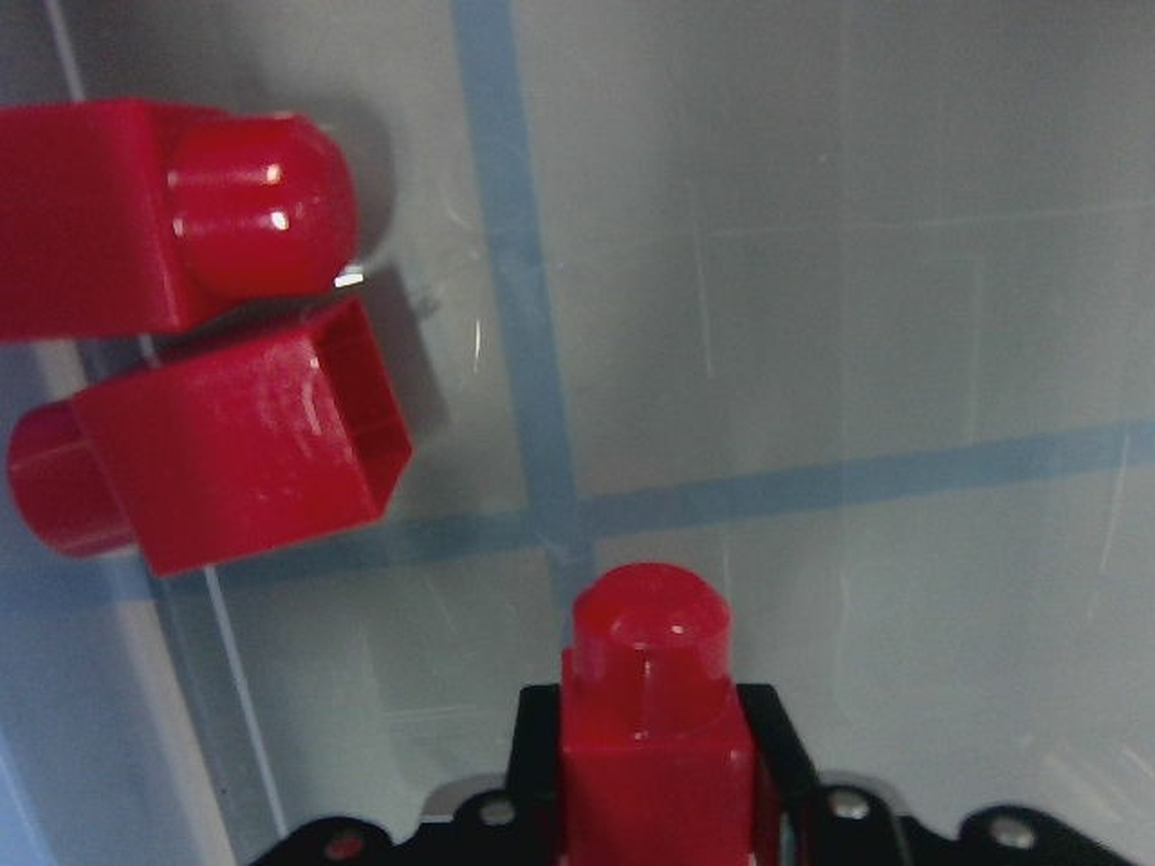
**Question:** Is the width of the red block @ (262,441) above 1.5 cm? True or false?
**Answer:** true

